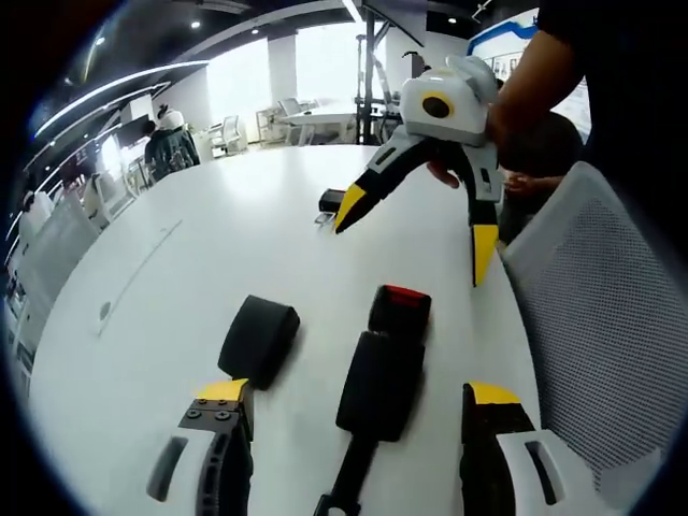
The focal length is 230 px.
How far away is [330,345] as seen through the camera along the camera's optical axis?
0.194 meters

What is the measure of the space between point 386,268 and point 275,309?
13.2 cm

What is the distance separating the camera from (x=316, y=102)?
296.4cm

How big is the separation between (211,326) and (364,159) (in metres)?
0.505

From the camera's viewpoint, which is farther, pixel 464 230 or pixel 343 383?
pixel 464 230

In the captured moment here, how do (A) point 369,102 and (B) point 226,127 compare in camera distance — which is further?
(B) point 226,127

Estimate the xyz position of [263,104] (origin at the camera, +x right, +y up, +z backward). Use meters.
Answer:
(-1.669, 3.129, -3.097)

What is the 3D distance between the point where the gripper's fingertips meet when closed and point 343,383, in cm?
6.4

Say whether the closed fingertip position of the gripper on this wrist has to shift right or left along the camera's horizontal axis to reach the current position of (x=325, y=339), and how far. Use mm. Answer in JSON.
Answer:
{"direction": "left", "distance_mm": 30}

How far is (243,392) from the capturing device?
83 millimetres

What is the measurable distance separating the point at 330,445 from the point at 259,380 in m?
0.075

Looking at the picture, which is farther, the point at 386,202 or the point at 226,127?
the point at 226,127

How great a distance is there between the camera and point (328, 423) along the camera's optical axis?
14.7cm

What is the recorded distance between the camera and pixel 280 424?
14.5 cm

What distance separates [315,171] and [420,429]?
507 millimetres

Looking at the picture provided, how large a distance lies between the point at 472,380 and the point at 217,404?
7.50 inches

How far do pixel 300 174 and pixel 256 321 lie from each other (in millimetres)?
395

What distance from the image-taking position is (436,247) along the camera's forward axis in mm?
282

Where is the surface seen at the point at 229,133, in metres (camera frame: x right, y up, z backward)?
(-2.146, 2.415, -2.933)

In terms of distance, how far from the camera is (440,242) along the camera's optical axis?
0.290m

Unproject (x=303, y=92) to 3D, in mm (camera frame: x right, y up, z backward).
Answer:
(-890, 3186, -2993)

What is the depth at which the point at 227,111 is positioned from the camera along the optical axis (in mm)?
3084

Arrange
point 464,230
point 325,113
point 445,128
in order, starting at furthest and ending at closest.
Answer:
point 325,113 → point 464,230 → point 445,128

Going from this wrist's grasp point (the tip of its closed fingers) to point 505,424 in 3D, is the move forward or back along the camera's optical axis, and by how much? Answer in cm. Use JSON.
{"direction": "back", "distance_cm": 5.8}

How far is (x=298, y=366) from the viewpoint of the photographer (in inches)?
7.11

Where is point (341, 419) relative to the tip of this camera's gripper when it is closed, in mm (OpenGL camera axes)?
(-12, -42, -19)

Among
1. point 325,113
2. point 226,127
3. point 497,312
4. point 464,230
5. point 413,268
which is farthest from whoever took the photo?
point 226,127
